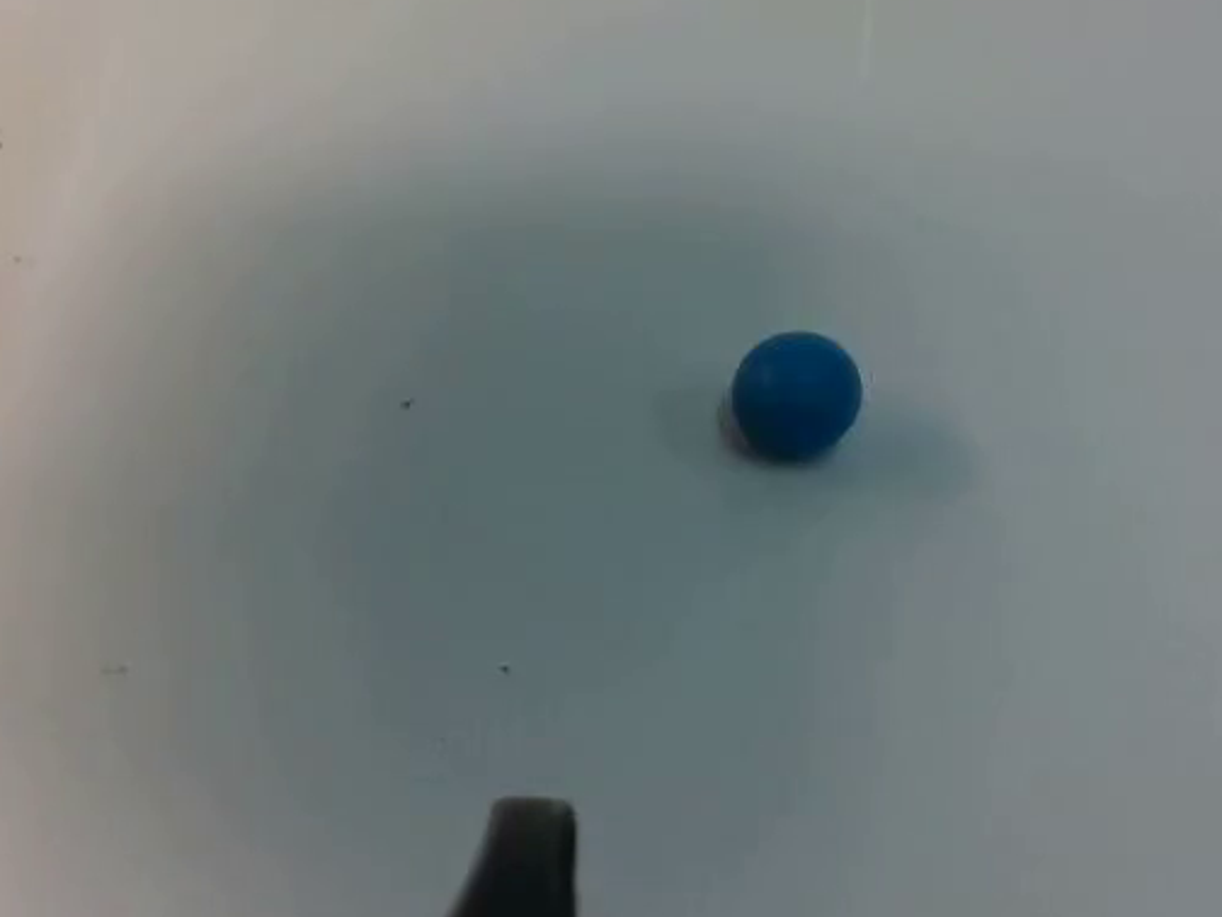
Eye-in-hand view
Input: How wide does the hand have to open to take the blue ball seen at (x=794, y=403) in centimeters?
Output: I'd put it at 4.5 centimeters.
